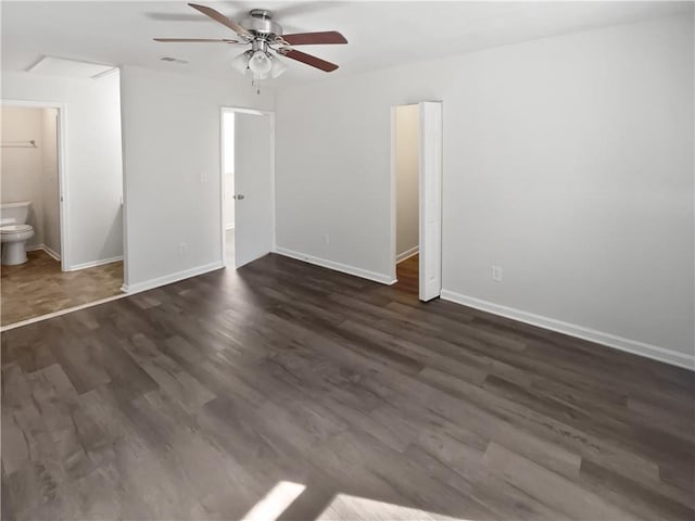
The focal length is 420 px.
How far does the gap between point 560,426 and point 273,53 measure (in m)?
3.05

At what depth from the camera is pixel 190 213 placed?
4879 mm

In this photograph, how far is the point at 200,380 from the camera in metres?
2.74

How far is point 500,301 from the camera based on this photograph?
12.6 ft

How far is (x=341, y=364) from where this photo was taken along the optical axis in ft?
9.76

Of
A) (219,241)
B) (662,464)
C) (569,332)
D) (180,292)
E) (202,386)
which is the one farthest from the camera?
(219,241)

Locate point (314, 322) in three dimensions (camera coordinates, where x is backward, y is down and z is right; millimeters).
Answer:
(-3688, 545, -289)

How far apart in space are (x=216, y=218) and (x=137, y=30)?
2.42 m

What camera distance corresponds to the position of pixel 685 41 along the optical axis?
106 inches

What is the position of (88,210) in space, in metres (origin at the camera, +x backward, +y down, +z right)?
(-5.24, -0.63, -3.21)

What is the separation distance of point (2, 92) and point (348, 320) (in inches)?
162

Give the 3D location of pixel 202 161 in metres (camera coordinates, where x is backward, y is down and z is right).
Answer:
(-4.89, -1.15, -1.68)

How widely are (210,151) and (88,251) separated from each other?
80.8 inches

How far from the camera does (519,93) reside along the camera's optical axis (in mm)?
3439

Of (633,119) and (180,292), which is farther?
(180,292)

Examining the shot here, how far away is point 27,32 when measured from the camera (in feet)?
9.95

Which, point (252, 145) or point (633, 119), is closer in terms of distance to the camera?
point (633, 119)

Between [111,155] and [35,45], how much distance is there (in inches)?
81.9

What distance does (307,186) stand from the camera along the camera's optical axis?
539 centimetres

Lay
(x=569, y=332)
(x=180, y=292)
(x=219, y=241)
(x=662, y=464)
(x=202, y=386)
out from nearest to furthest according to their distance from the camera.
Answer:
(x=662, y=464)
(x=202, y=386)
(x=569, y=332)
(x=180, y=292)
(x=219, y=241)

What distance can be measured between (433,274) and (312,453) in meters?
2.47

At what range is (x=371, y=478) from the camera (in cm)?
193

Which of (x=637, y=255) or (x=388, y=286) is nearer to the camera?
(x=637, y=255)
